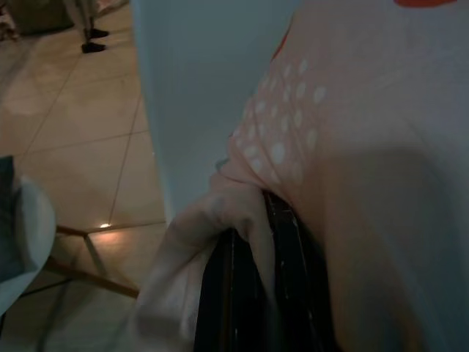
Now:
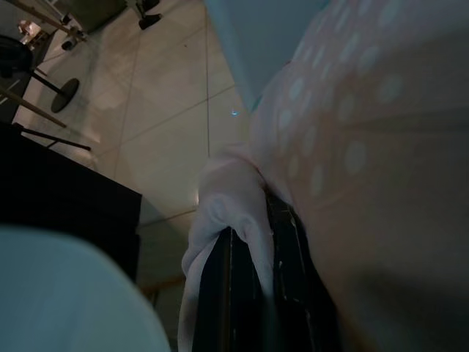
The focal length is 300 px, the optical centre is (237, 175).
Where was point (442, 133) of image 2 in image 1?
hidden
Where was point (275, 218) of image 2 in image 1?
on the gripper
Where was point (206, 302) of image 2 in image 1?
on the gripper
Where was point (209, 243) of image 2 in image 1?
on the gripper
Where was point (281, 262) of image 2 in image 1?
on the gripper
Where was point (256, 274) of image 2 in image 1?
on the gripper
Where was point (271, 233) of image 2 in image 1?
on the gripper
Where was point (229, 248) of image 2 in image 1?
on the gripper
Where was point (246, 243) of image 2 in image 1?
on the gripper
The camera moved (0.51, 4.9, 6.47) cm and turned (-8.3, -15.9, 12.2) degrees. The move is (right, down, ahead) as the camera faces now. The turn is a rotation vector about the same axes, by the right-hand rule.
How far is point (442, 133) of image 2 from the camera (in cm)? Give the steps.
Match in image 1: hidden, so can't triangulate
Estimated depth ≈ 8.9 cm
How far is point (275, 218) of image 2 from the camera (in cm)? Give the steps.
Match in image 1: it moves with the camera, so can't triangulate
Estimated depth ≈ 7.7 cm
